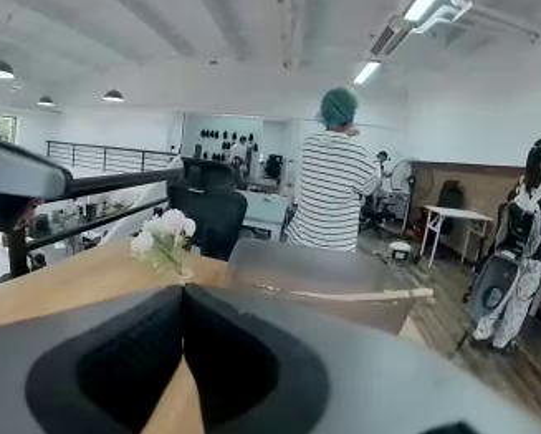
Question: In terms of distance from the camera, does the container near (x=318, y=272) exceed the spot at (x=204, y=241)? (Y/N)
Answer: N.

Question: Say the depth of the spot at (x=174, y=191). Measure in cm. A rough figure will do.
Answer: The spot at (x=174, y=191) sits about 135 centimeters away.

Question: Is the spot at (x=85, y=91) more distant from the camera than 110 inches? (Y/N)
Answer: Y.

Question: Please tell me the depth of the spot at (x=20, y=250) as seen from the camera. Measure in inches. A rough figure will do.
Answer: Looks like 24 inches.

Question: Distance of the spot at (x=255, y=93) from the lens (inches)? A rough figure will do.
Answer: 210 inches from the camera.

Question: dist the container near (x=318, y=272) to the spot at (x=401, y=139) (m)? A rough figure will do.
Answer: Roughly 5.79 meters.

